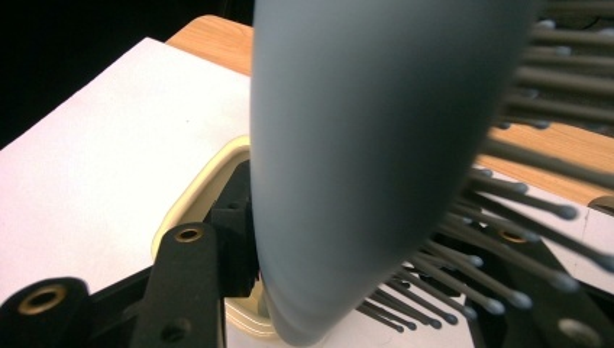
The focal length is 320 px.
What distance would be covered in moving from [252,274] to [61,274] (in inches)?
10.24

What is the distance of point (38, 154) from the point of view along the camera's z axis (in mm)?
332

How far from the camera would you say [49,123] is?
14.02 inches

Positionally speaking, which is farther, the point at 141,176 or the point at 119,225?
the point at 141,176

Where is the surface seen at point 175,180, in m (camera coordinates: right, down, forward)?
(-0.121, 0.006, 0.292)

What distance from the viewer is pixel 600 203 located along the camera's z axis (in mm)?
251

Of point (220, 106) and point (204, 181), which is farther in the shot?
point (220, 106)

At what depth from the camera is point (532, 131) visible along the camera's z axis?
29.6 centimetres

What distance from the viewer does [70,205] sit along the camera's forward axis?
29.1 cm

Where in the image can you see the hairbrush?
(362, 145)

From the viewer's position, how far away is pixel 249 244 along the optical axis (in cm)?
7.9

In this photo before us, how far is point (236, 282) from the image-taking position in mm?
79

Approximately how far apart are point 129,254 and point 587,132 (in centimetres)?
41.9

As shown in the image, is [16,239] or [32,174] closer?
[16,239]

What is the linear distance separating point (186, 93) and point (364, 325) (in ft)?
0.98

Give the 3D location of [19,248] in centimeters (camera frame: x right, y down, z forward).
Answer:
(-25.0, 6.5, 27.2)

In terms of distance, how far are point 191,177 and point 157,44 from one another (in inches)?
9.31

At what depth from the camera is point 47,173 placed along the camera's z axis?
1.037 feet
